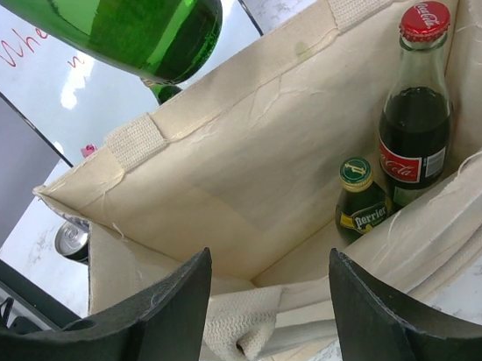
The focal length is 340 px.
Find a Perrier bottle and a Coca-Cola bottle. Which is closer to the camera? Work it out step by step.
Perrier bottle: pixel (360, 204), depth ≈ 32.0 cm
Coca-Cola bottle: pixel (414, 115), depth ≈ 26.3 cm
Comparison: 26.3 < 32.0
Closer to the camera: Coca-Cola bottle
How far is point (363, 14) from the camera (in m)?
0.227
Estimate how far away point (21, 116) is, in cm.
57.3
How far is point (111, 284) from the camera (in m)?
0.196
